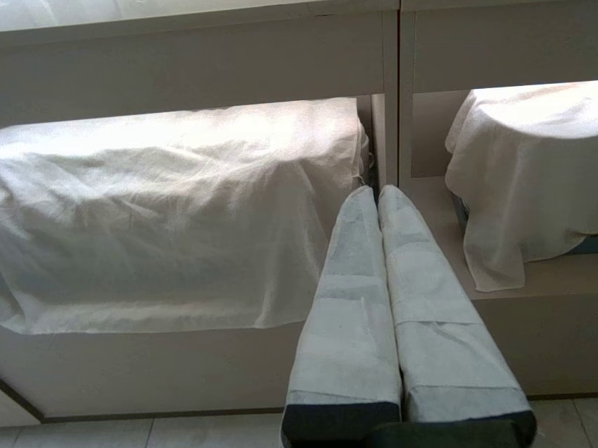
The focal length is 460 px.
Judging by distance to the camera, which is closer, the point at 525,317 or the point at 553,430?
the point at 525,317

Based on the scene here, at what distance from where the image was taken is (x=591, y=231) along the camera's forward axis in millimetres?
747

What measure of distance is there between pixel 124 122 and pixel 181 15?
472 mm

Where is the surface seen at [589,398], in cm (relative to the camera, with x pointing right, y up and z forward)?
(66.9, -40.1, 99.0)

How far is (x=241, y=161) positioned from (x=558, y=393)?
2.798 ft

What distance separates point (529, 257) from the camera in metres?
0.79

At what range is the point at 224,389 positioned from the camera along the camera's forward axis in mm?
1012

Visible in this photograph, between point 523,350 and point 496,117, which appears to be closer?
point 496,117

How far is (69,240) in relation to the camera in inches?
33.39

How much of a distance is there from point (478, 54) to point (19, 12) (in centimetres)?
50.6

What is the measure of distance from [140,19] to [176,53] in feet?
0.15

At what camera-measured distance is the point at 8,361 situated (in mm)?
968

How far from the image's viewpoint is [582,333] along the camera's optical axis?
2.665 ft

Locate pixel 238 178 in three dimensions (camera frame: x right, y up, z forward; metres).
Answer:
(-0.097, 0.075, 0.768)

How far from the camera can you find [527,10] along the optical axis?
1.421 ft

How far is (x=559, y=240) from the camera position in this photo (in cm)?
75.6

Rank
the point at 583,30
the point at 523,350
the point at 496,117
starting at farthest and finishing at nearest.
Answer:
the point at 523,350, the point at 496,117, the point at 583,30

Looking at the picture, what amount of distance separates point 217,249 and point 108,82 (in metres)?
0.35

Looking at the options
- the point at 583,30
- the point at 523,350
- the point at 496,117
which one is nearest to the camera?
the point at 583,30

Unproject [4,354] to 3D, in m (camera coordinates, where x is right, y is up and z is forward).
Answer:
(-0.578, -0.259, 0.953)

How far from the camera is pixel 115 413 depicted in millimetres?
1110

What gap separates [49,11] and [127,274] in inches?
18.04
